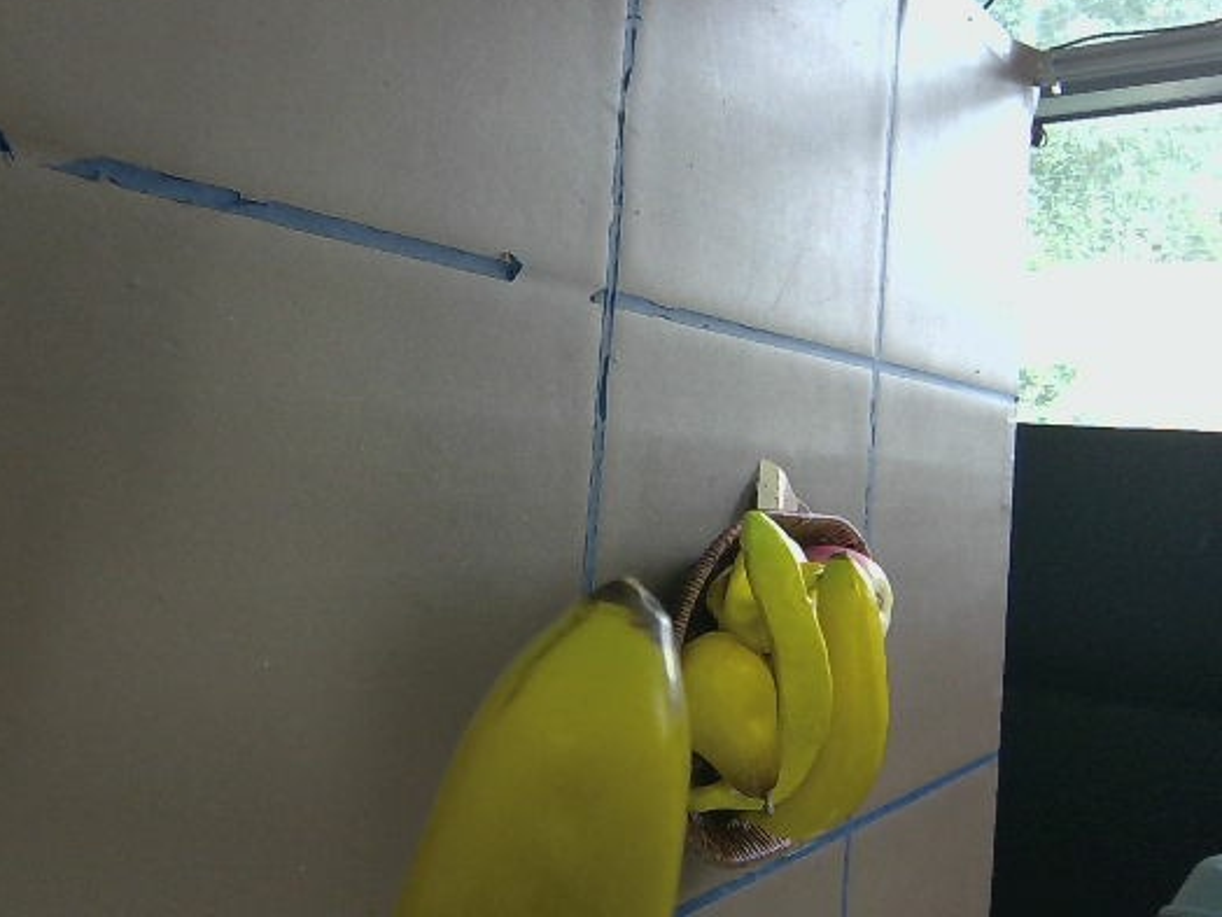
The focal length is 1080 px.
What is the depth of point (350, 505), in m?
0.511
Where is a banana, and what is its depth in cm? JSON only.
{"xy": [845, 771], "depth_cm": 66.0}
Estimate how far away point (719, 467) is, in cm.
75.9
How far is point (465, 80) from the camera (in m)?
0.564
